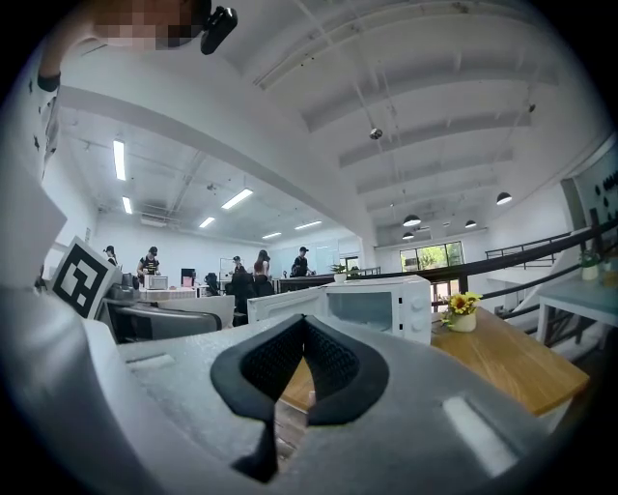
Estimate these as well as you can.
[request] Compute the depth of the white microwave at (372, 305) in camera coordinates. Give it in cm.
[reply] About 74.8 cm.
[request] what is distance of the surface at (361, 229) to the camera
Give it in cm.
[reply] About 424.4 cm.
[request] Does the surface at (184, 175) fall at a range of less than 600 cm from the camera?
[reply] Yes.
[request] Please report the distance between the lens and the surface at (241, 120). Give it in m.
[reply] About 1.189 m.
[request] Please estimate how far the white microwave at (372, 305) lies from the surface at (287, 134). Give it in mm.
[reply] About 2303 mm.
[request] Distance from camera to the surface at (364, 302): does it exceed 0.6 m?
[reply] Yes.
